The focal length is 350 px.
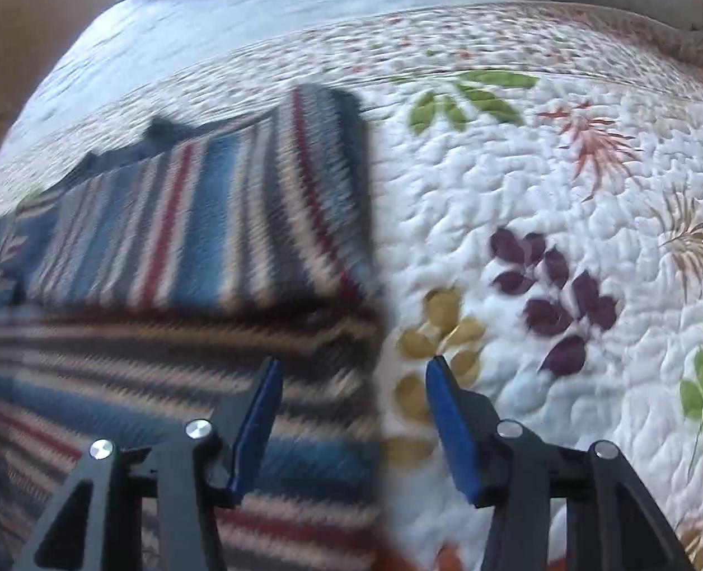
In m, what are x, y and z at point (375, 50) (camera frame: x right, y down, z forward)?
(0.023, -0.227, 0.278)

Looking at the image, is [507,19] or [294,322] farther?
[507,19]

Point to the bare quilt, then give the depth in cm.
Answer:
[576,261], 16.1 cm

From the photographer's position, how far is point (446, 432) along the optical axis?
0.090 meters

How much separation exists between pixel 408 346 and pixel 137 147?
30.9 cm

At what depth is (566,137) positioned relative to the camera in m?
0.194

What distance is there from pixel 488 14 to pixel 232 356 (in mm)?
419

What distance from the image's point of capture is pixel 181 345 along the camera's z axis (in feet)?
0.561

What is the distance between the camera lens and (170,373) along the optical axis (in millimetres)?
166

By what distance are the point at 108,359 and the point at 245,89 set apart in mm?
274

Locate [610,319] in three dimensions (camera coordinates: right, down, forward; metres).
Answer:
(0.137, 0.018, 0.144)

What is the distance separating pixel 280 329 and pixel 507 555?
0.453 feet

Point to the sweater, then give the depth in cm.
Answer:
(173, 272), 18.9 cm

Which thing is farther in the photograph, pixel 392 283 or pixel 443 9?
pixel 443 9

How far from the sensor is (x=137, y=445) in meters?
0.152

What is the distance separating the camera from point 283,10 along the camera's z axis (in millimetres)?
396

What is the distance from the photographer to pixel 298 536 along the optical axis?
0.401 ft

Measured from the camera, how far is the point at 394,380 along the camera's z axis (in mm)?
154

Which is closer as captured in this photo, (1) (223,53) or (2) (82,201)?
(2) (82,201)
